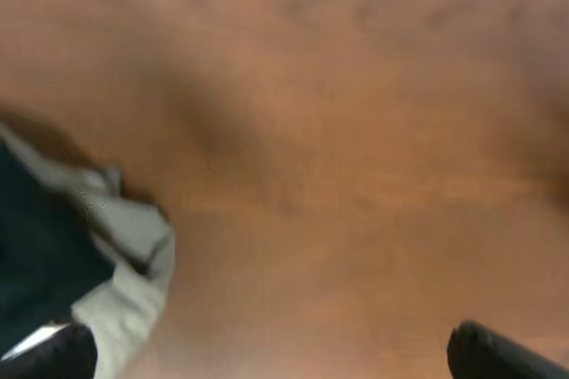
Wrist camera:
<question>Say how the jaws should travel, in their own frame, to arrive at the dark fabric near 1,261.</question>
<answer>left by 15.6cm, down by 4.9cm, forward by 10.8cm</answer>
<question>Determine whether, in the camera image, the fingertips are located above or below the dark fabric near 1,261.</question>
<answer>below</answer>
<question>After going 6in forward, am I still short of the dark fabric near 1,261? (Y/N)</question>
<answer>N</answer>
